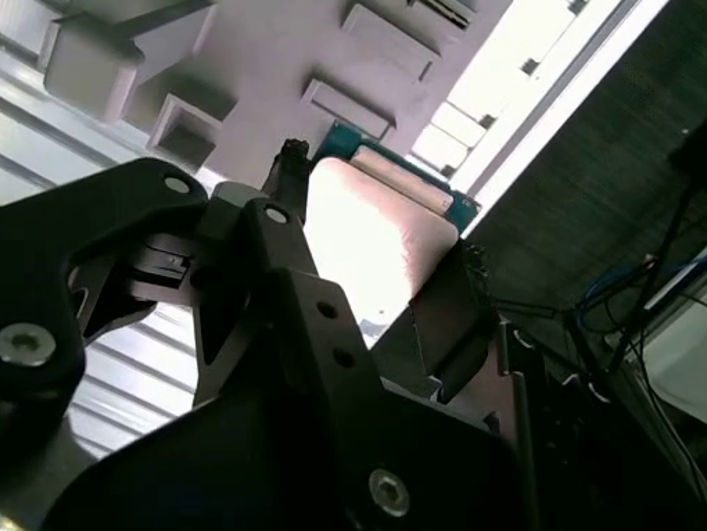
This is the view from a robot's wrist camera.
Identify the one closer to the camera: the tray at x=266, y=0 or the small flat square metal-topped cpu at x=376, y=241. The small flat square metal-topped cpu
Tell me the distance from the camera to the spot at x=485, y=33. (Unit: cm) 31.3 centimetres
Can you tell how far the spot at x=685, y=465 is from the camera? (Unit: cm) 105.4 centimetres
